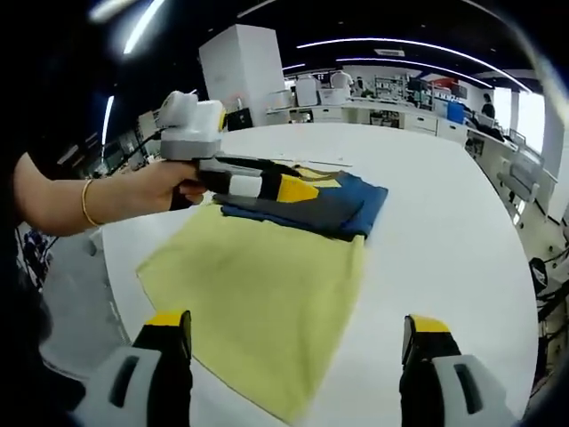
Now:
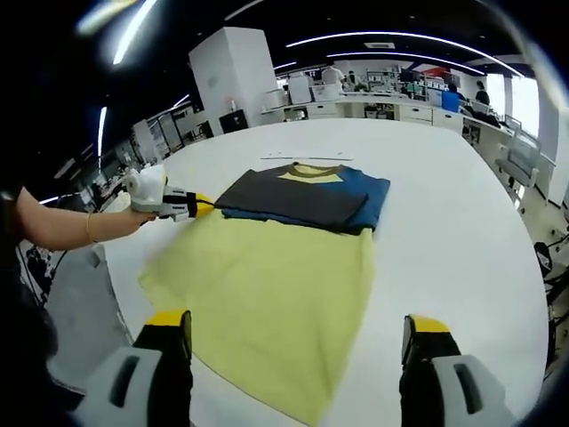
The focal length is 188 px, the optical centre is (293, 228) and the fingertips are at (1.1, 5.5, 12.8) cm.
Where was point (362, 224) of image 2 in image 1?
[355, 231]
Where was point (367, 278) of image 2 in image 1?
[355, 284]
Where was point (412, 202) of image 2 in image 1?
[407, 211]
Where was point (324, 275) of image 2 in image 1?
[313, 278]
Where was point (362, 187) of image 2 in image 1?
[359, 193]
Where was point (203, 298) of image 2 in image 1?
[198, 294]
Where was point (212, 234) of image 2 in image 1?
[210, 230]
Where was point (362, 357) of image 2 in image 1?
[345, 360]
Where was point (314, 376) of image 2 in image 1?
[296, 376]
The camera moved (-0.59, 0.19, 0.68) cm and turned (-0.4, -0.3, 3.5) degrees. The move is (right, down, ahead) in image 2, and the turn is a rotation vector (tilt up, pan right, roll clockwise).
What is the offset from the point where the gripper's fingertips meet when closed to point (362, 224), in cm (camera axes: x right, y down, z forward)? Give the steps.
In image 1: (355, 231)
Lens distortion: small
Without the rotation = (355, 231) rotated by (0.4, 0.3, -3.5) degrees = (356, 226)
Disparity in x = 356 - 362 = -6 px, too small to triangulate
Depth by eye ≈ 24.3 cm
Right of the camera ≈ 9.3 cm
Down from the camera ≈ -0.5 cm
From the fingertips = (right, down, depth) - fingertips = (9.3, -0.5, 24.3) - (1.1, 5.5, 12.8) = (8.2, -6.0, 11.5) cm
Between the fingers? no
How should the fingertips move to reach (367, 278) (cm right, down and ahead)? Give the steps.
In image 1: (355, 284)
Lens distortion: small
Without the rotation = (355, 284) rotated by (0.4, 0.3, -3.5) degrees = (359, 279)
Disparity in x = 359 - 367 = -8 px, too small to triangulate
Depth by eye ≈ 19.2 cm
Right of the camera ≈ 8.2 cm
Down from the camera ≈ 5.6 cm
From the fingertips = (right, down, depth) - fingertips = (8.2, 5.6, 19.2) - (1.1, 5.5, 12.8) = (7.1, 0.1, 6.4) cm
Between the fingers? no
